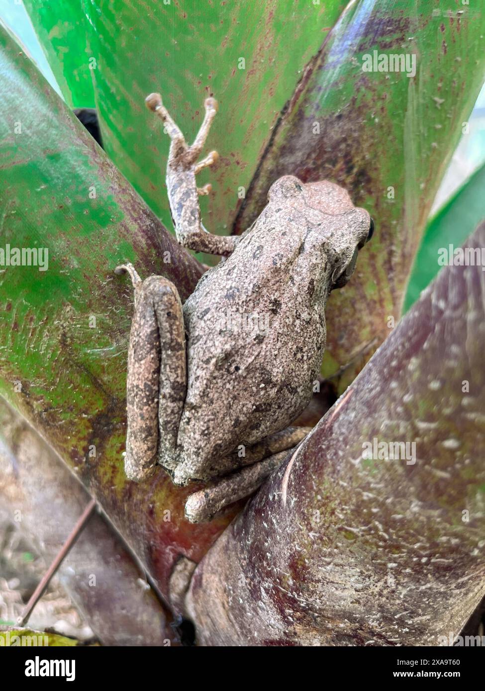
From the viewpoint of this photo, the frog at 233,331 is 11.3 cm away.
